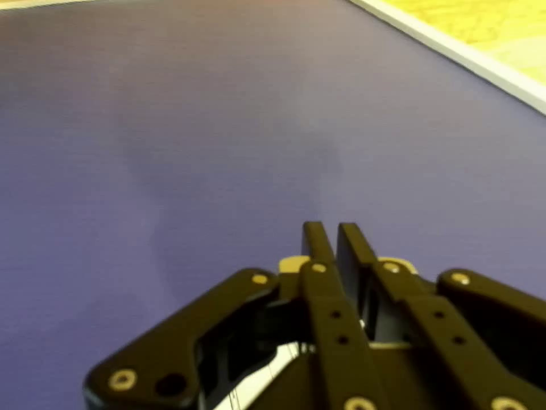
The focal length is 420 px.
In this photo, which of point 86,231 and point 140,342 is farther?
point 86,231

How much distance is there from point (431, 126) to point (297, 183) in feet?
0.584

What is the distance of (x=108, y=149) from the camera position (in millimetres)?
449

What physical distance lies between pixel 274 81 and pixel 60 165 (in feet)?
0.927

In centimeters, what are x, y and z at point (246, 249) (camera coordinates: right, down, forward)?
(-2.2, 3.7, 34.3)

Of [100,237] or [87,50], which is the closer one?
[100,237]

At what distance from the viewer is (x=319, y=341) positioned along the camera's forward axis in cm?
8.8

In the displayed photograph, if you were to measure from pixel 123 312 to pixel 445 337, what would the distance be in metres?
0.269

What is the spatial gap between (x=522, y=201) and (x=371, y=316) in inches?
12.33

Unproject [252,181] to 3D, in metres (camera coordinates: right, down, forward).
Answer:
(-0.020, -0.023, 0.402)

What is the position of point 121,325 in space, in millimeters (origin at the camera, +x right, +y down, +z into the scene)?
(-111, 88, 301)

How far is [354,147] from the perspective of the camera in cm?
43.9

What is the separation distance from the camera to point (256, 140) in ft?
1.477

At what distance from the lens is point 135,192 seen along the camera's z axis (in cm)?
39.7

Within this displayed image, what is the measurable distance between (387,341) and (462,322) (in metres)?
0.028

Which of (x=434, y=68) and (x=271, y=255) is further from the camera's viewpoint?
(x=434, y=68)

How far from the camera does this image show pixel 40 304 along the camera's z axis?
315 mm

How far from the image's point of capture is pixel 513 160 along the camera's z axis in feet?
1.390

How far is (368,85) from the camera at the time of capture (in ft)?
1.769

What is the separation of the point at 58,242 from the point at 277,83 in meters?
0.332

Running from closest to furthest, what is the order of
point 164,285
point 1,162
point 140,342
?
point 140,342 → point 164,285 → point 1,162

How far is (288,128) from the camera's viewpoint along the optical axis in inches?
18.45

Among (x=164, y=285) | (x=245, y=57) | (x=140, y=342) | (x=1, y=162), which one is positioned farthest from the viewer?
(x=245, y=57)
